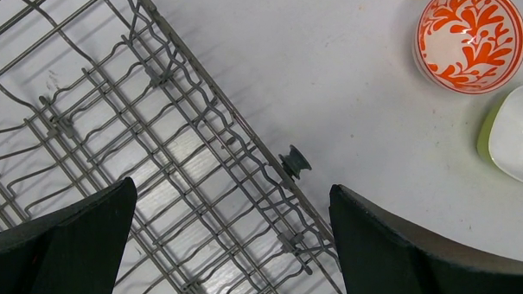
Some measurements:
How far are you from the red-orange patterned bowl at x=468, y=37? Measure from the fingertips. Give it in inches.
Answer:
~15.0 inches
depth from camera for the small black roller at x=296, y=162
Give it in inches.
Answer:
~11.6 inches
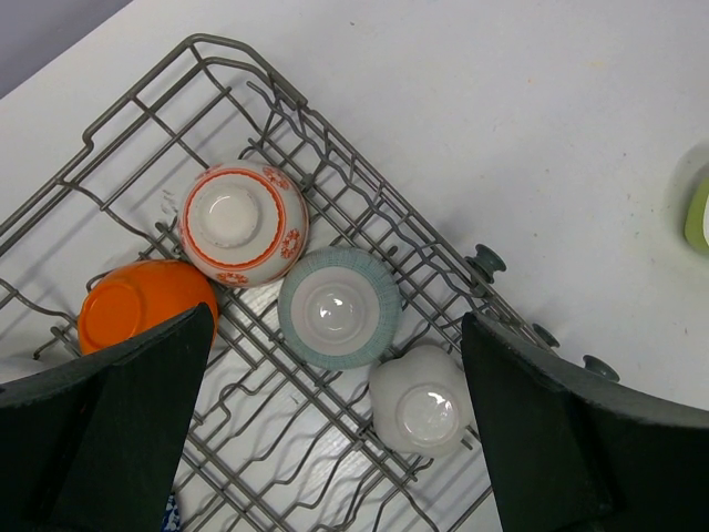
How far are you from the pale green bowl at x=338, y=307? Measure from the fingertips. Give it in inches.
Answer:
~7.4 inches
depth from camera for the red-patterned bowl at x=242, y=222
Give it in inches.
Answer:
~13.0 inches
